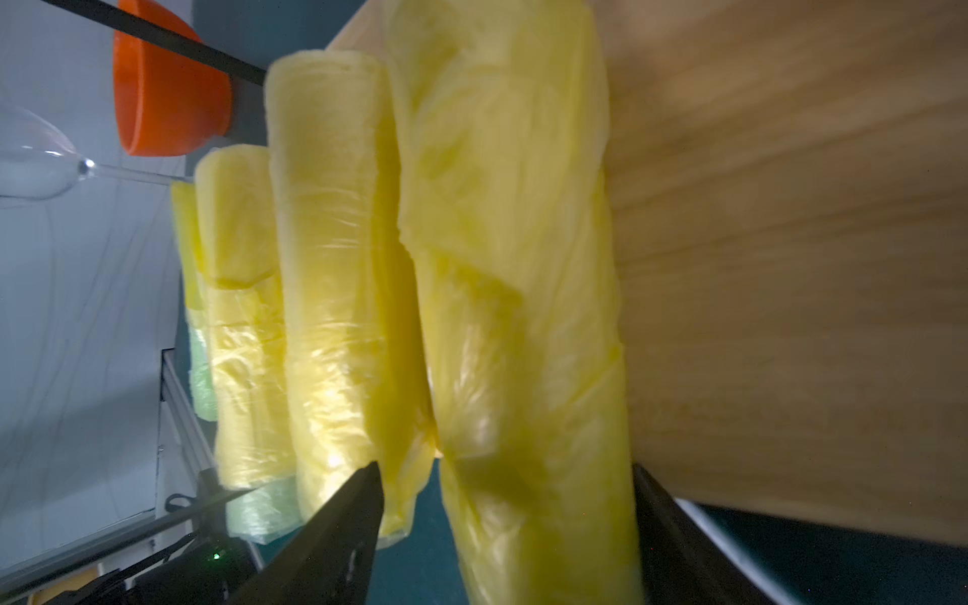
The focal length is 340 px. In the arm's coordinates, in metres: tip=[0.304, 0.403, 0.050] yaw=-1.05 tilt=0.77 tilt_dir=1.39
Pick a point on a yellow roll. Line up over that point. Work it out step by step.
Yellow roll: pixel (523, 314)
Spot straight below the gripper: (491, 490)
Gap right in the picture: about 0.019 m
Gap up in the picture: about 0.048 m
Picture right, in the arm's axes = (cos(yaw), sin(yaw)) = (cos(-1.05), sin(-1.05)) = (0.498, -0.867)
Picture up, in the arm's axes = (-sin(yaw), cos(yaw)) = (0.867, 0.498)
Move = gap right * picture right + gap up * picture up = 0.019 * (0.498, -0.867) + 0.048 * (0.867, 0.498) = (0.051, 0.007) m
Target = tip + move = (0.304, 0.403) + (0.051, 0.007) = (0.355, 0.410) m
Distance to move = sqrt(0.051^2 + 0.007^2) = 0.051 m
Already lined up (within 0.02 m)? 0.051 >= 0.02, so no
